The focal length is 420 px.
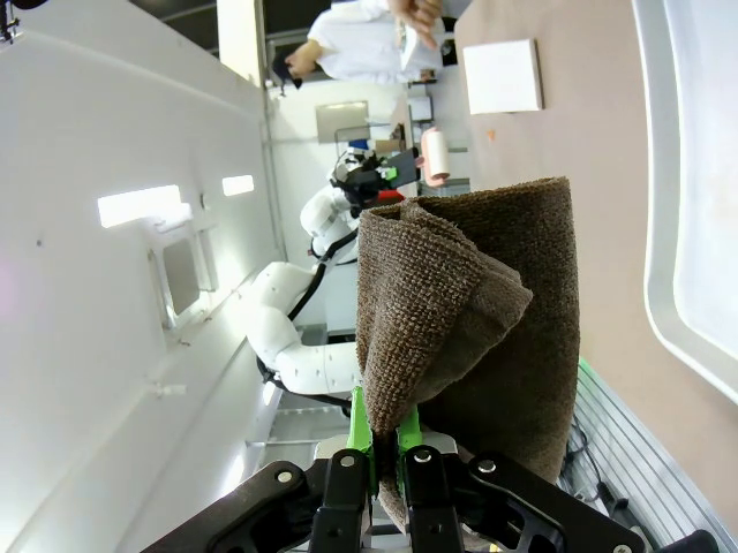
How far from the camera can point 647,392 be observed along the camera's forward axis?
0.353 m

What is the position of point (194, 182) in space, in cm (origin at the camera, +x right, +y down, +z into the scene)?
(-155.1, -91.6, 345.3)

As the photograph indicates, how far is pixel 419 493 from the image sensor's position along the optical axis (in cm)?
9.0

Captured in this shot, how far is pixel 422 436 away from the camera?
4.55 inches

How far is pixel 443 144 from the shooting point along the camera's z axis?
914mm

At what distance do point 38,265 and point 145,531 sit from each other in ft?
5.281

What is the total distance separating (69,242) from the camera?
183.3cm

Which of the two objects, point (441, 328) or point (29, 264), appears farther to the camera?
point (29, 264)

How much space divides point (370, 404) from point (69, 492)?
7.151 feet

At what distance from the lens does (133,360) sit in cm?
227.2

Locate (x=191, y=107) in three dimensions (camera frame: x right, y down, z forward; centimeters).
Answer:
(-166.1, -167.3, 347.5)

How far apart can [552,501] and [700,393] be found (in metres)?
0.301

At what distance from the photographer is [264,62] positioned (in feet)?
16.913

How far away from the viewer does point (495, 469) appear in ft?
0.316

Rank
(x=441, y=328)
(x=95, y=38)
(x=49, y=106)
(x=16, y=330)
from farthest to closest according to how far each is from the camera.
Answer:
(x=95, y=38), (x=49, y=106), (x=16, y=330), (x=441, y=328)

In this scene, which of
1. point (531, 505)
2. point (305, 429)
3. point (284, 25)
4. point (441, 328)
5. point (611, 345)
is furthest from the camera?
point (284, 25)

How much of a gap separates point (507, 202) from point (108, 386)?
2.462m

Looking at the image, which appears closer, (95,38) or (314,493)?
(314,493)

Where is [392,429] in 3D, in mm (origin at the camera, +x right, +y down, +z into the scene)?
(7, 41, 116)

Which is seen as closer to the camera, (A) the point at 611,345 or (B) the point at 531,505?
(B) the point at 531,505

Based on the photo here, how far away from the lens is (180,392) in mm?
2546

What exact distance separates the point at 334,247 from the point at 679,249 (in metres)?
0.937

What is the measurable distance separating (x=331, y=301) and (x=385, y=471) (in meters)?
5.864
